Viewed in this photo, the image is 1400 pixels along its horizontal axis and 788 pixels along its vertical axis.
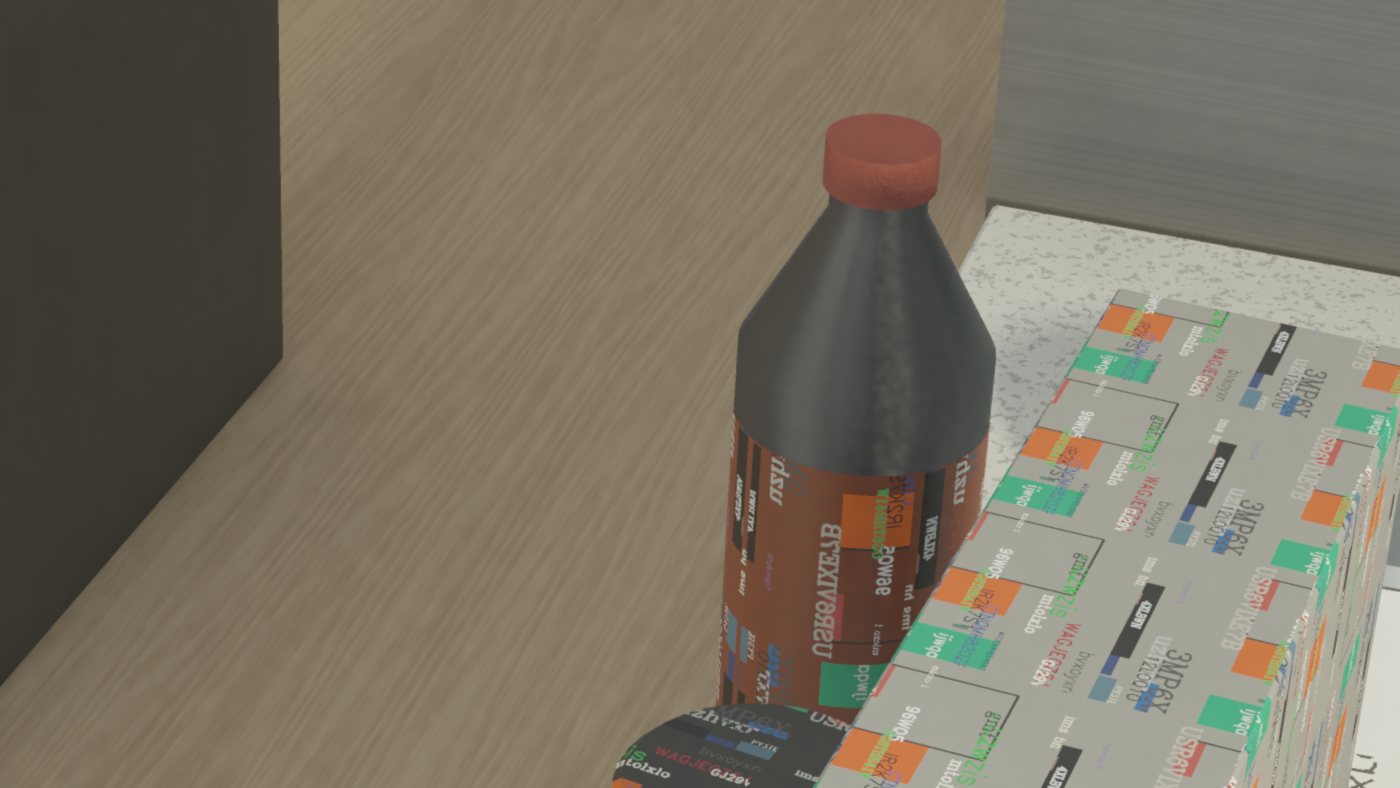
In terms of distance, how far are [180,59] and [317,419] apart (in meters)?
0.34

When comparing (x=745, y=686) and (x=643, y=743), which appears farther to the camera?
(x=745, y=686)

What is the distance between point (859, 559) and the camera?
3.081 ft

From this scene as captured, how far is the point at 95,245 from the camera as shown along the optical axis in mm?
2310

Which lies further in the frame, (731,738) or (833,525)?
(833,525)

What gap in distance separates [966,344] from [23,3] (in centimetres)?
132.1

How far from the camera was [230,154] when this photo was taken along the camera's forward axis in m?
2.50

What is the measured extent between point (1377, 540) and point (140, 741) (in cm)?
168.1

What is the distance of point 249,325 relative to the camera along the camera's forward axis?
260.3 centimetres

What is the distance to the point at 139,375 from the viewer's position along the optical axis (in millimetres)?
2421

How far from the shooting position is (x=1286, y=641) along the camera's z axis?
57.5 cm

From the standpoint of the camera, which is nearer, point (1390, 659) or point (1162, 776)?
point (1162, 776)

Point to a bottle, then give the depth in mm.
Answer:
(852, 433), 920 mm

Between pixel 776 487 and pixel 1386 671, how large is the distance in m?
0.17

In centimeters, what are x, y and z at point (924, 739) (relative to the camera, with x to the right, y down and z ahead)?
(3.4, 5.3, 54.6)

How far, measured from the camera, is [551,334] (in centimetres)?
274.3

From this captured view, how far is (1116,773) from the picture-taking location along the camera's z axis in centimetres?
54.1

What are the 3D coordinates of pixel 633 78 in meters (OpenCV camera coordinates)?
(-0.059, -0.279, 3.153)
